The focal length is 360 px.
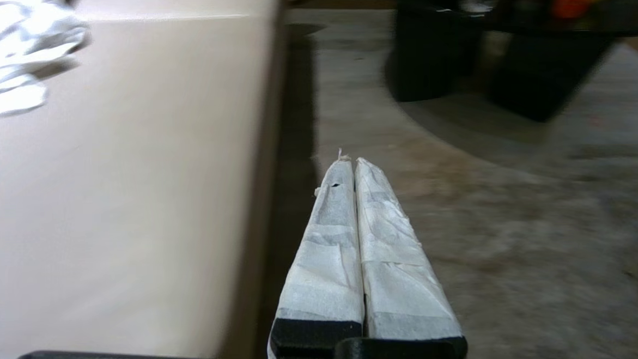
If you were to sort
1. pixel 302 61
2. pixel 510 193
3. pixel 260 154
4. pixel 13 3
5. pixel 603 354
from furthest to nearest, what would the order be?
1. pixel 302 61
2. pixel 510 193
3. pixel 603 354
4. pixel 13 3
5. pixel 260 154

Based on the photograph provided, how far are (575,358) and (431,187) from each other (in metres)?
0.508

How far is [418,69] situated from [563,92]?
1.555 ft

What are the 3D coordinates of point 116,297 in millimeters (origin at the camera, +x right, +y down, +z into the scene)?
(-191, 112, 327)

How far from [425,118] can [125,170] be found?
3.467 ft

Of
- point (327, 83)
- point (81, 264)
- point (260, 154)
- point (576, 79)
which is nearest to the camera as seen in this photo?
point (81, 264)

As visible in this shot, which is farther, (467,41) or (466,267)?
(467,41)

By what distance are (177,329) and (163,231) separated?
11.3 centimetres

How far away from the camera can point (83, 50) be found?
0.660m

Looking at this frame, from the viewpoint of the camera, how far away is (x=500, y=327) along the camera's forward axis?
2.439 feet

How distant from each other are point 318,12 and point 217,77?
152.6 cm

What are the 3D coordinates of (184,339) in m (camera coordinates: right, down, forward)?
(-0.119, 0.142, 0.305)

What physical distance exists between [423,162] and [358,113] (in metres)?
0.317

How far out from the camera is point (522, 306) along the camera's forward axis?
0.774 meters

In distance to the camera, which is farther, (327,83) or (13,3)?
(327,83)

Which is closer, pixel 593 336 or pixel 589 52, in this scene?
pixel 593 336

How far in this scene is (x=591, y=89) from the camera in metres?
1.417

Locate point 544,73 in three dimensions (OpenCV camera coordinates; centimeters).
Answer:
(73.7, -34.7, 115.1)

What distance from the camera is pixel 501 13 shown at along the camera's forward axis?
0.831 m

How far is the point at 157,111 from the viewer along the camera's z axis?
527mm

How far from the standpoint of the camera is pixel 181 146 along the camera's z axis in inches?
18.70

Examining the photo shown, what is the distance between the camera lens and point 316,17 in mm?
1886

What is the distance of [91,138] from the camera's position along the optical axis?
0.481m
